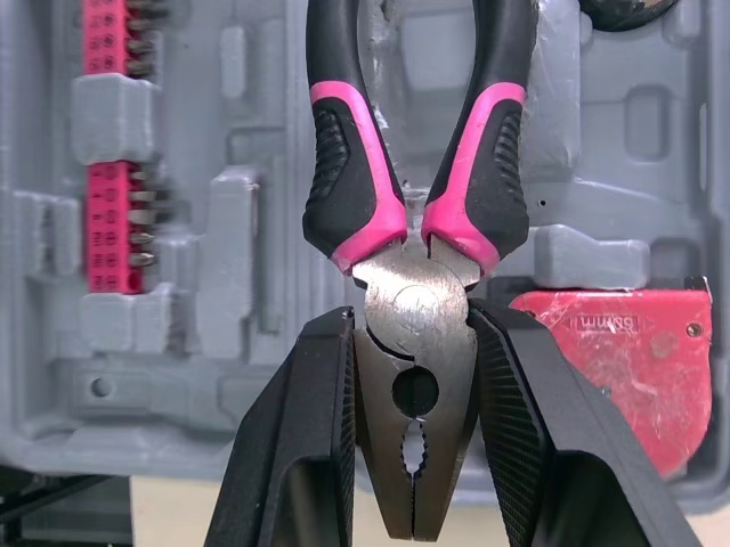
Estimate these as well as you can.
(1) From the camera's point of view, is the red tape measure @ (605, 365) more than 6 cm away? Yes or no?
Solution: Yes.
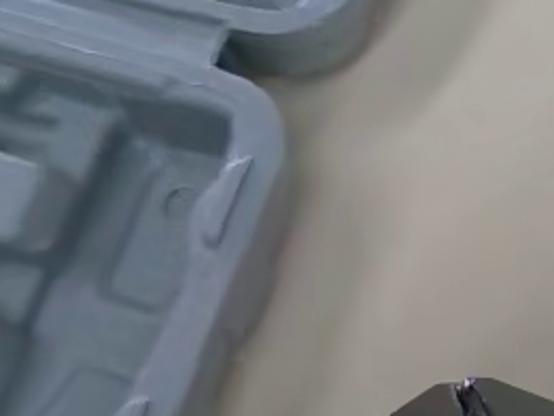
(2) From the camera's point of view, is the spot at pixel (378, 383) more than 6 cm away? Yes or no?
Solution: Yes.
